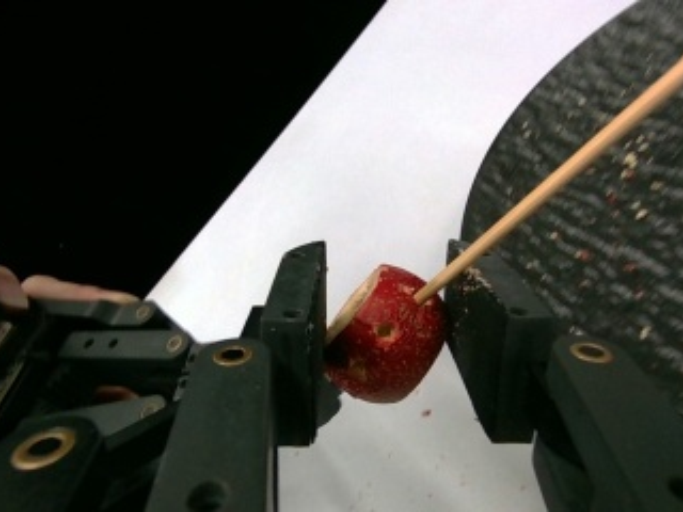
| point (649, 361) z-depth | 12.4 centimeters. |
| point (579, 88) z-depth | 19.1 centimeters. |
| point (374, 69) z-depth | 40.6 centimeters. |
| point (312, 137) z-depth | 41.6 centimeters. |
| point (417, 246) z-depth | 23.8 centimeters. |
| point (331, 122) z-depth | 40.4 centimeters. |
| estimated depth of point (265, 365) | 6.5 centimeters. |
